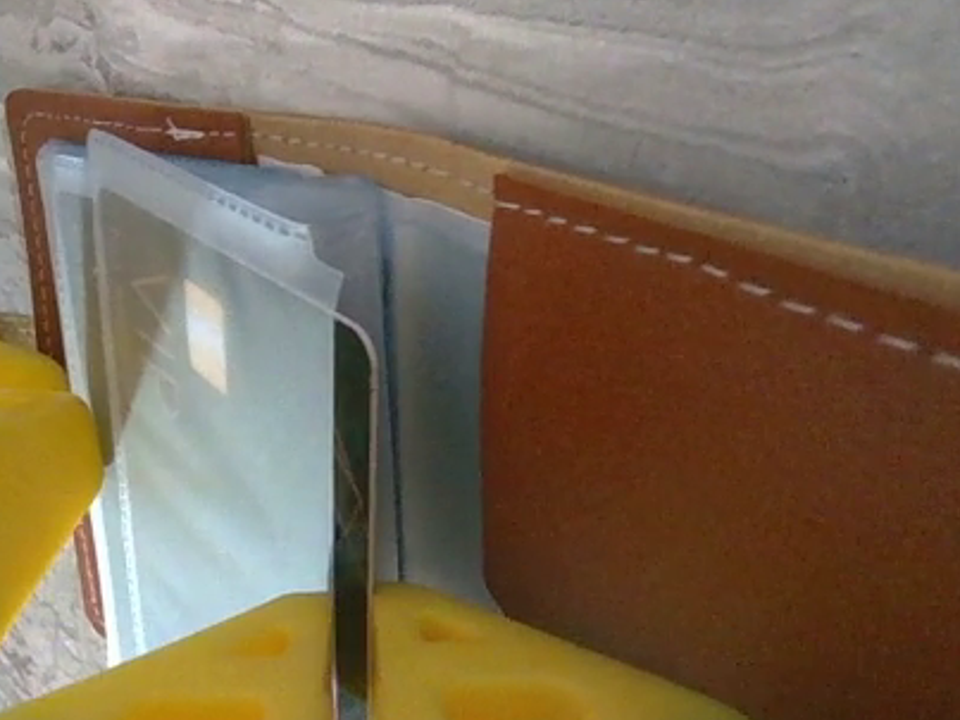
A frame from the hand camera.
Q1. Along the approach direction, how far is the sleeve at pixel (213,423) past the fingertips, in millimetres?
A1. ~32 mm

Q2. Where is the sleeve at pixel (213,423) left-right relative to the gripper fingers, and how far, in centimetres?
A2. 1.8 cm left

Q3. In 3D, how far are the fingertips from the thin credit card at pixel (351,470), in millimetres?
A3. ~18 mm

